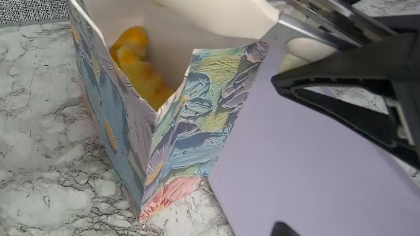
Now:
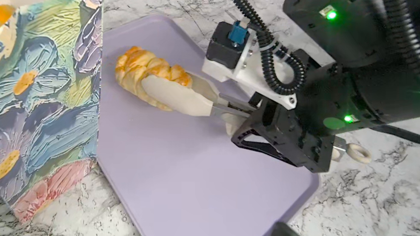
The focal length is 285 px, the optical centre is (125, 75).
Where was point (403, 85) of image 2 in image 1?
moved
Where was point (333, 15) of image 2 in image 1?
moved
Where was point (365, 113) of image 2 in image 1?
moved
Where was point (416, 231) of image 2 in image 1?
out of view
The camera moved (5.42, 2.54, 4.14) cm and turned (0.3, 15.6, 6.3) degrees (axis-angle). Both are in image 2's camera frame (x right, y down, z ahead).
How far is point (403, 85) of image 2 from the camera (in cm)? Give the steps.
Match in image 1: it moved, so can't triangulate
Estimated depth ~ 19.1 cm
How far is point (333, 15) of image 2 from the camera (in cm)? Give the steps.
Match in image 1: it moved, so can't triangulate
Estimated depth ~ 18.2 cm
